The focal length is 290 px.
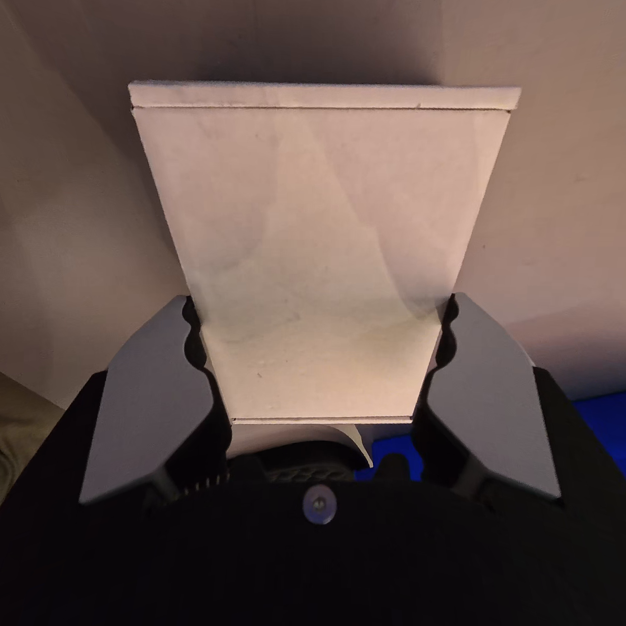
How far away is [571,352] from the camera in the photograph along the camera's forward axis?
0.680ft

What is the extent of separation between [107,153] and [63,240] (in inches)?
2.30

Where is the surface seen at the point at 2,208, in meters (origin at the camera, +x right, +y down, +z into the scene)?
(-0.153, -0.052, 0.148)

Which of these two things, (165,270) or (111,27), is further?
(165,270)

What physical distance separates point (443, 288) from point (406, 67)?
89 mm

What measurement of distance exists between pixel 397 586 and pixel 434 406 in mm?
38

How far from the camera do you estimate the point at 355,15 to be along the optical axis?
101 millimetres

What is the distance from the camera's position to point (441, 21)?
10.1cm

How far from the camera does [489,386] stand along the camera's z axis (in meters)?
0.08

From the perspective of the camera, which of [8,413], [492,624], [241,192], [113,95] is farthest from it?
[8,413]

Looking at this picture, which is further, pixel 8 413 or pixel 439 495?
pixel 8 413

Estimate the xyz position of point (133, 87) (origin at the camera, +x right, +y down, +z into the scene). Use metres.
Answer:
(-0.045, -0.058, 0.074)

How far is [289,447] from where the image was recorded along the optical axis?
28.9 centimetres

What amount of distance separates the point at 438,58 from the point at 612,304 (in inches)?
7.40

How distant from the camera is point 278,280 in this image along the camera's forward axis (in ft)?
0.36

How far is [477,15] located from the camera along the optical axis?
0.326 ft

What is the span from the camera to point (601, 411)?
0.23m

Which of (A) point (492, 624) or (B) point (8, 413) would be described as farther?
(B) point (8, 413)

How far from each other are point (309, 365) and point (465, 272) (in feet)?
0.36

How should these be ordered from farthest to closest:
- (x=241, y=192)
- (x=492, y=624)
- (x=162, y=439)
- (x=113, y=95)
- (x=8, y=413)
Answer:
(x=8, y=413)
(x=113, y=95)
(x=241, y=192)
(x=162, y=439)
(x=492, y=624)

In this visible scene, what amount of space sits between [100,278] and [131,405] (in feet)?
0.44

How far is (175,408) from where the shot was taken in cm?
7.4

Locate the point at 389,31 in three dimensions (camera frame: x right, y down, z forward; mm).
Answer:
(29, -106, 103)
